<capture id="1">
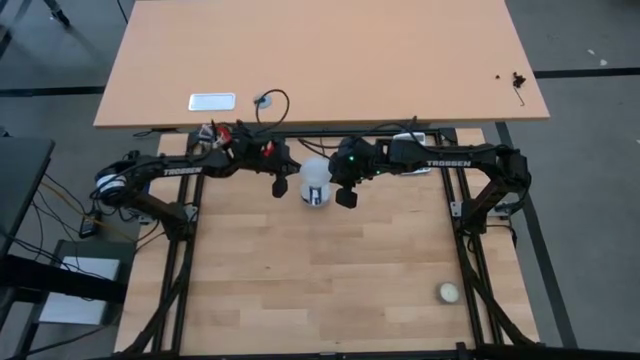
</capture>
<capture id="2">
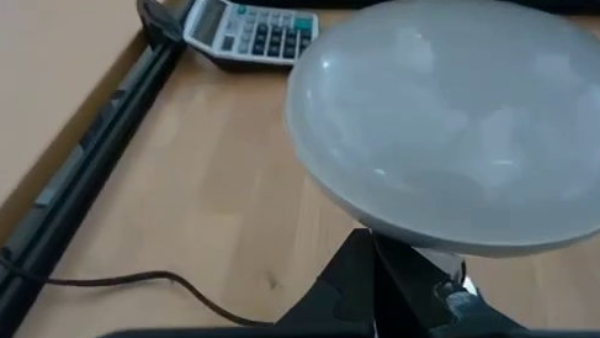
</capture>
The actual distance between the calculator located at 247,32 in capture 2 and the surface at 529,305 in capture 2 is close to 38.6 centimetres.
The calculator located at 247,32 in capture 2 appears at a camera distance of 46.0 centimetres.
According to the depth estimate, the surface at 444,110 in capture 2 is 10.0 centimetres from the camera.
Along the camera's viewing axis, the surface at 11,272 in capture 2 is 27.4 centimetres out.
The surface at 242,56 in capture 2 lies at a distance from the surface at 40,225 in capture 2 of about 24.2 centimetres.
